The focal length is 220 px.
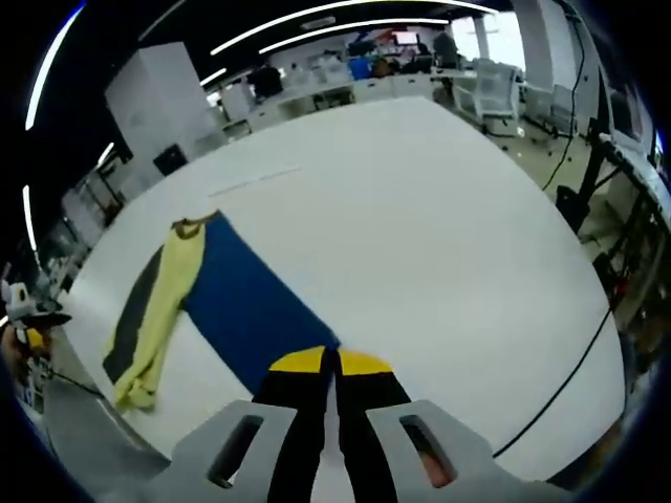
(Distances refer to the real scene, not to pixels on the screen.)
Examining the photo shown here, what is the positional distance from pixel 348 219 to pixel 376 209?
0.04 meters

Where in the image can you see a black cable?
(567, 380)

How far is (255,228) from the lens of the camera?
35.7cm

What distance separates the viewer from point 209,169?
76.8 centimetres

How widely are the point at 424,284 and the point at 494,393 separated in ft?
0.42

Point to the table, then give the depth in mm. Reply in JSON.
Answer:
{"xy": [440, 210], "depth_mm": 268}

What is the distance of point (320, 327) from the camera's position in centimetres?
20.5

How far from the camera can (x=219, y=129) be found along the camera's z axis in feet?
7.01

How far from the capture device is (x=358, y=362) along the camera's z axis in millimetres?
95

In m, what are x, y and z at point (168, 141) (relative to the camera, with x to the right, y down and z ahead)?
(-2.152, -1.456, 2.069)

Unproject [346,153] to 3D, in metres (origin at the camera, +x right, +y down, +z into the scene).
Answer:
(0.032, -0.219, 0.459)

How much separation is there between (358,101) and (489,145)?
193.2cm

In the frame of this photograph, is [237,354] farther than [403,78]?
No

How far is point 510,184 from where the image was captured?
262 millimetres

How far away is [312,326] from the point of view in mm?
206

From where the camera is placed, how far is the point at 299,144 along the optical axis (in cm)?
59.6

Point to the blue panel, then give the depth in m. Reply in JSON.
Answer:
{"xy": [245, 309], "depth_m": 0.239}

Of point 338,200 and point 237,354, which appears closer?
point 237,354

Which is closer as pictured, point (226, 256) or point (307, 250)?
point (307, 250)

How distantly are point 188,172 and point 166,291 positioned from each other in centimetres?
90.3
